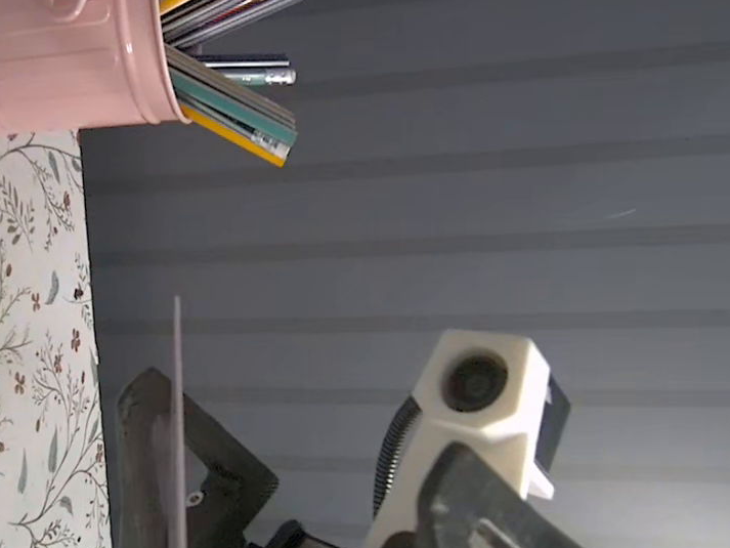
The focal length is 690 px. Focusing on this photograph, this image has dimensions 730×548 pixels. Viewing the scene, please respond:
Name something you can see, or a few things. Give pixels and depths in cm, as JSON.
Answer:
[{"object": "pink pencil cup", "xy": [45, 47], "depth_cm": 32.3}]

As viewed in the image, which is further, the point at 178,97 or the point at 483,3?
the point at 483,3

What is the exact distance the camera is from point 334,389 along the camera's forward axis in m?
0.591

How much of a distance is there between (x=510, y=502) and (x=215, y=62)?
0.316 m

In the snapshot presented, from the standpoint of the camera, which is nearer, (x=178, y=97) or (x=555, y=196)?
(x=178, y=97)

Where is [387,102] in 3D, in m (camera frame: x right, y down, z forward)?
(0.009, -0.116, 0.576)

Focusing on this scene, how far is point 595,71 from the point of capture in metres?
0.578

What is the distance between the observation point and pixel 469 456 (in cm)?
13.5

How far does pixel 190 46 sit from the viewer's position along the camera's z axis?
394 mm

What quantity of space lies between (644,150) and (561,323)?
0.123 m

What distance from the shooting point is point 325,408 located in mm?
592

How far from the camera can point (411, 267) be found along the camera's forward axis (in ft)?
1.919

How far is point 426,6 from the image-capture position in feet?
1.878

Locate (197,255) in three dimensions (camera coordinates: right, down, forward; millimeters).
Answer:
(-142, -15, 580)

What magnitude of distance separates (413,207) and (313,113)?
10.3cm

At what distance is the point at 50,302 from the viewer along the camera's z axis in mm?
436

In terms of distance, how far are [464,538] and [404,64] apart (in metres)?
0.481

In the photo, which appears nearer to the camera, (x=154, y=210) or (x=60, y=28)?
(x=60, y=28)
